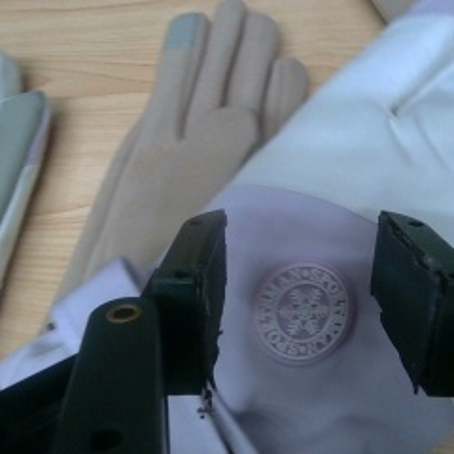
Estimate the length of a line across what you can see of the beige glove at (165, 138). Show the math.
Actual size ≈ 12.8 cm
Opposite edges: (85, 225), (273, 23)
Size in the image = √((273 − 85)² + (225 − 23)²) = 276 px
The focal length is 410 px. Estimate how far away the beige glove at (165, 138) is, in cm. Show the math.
Distance = focal length × actual size ÷ size in the image = 410 × 12.8 ÷ 276 = 19.0 cm
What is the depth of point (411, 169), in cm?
12.1
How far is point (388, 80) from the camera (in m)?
0.133
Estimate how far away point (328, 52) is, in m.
0.192
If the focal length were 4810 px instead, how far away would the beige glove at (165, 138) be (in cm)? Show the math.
Distance = focal length × actual size ÷ size in the image = 4810 × 12.8 ÷ 276 = 223.1 cm
